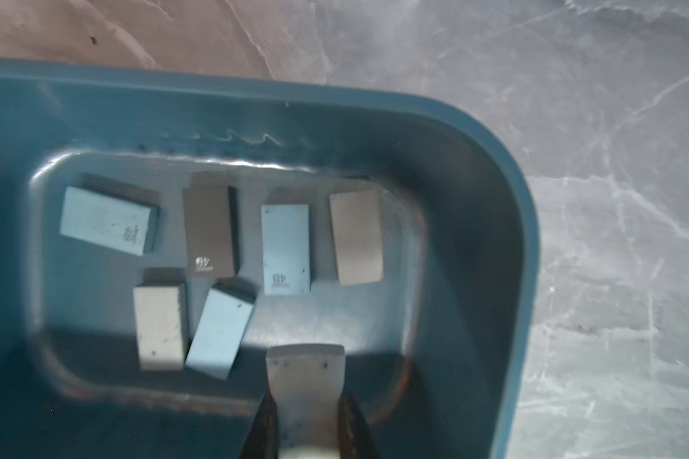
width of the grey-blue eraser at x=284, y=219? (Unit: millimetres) approx. 24 millimetres
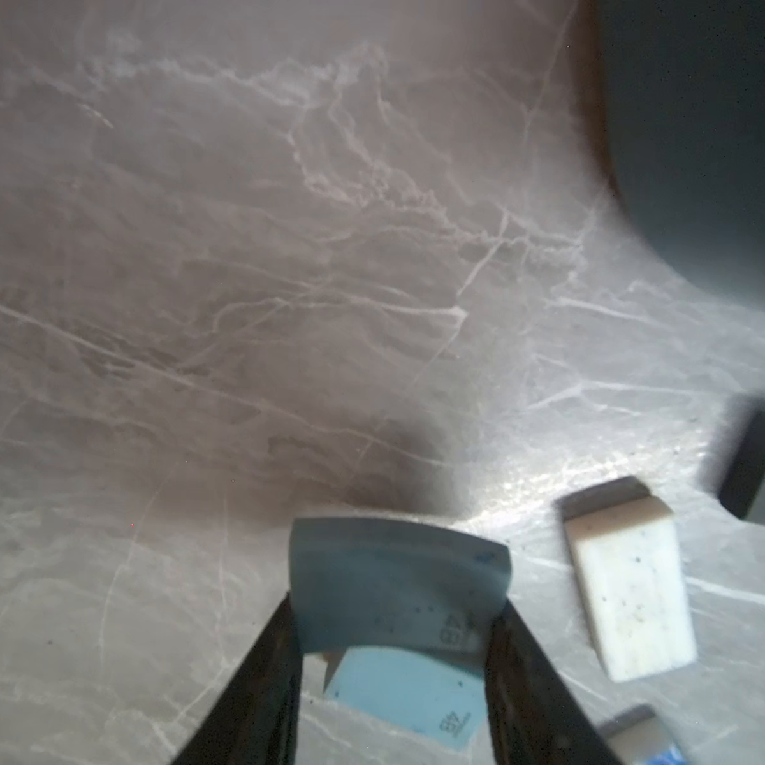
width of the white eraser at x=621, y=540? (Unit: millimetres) approx. 25 millimetres
